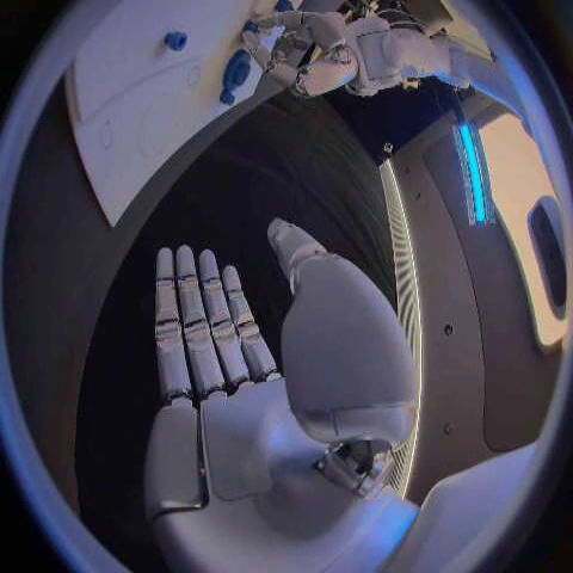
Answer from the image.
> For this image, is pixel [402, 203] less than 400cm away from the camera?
Yes
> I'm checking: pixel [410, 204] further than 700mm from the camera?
Yes
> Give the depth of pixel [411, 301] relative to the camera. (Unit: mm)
1389mm
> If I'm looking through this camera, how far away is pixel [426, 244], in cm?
139.2cm
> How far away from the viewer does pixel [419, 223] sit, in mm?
1521mm
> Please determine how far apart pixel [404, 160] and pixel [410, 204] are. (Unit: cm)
78.8cm
